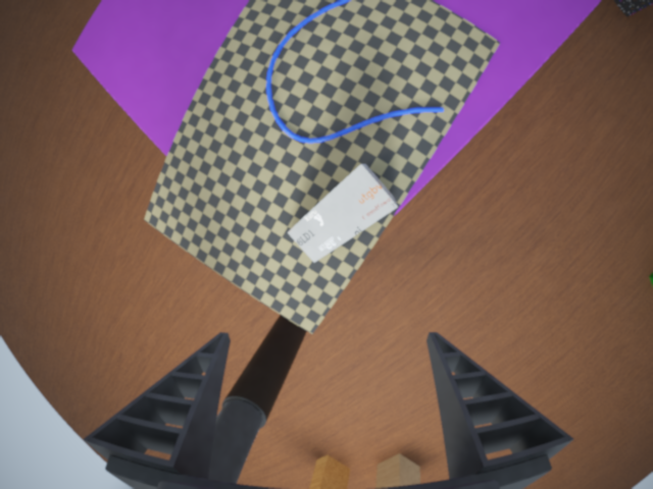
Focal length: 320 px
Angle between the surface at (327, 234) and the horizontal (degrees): 34
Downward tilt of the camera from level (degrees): 72
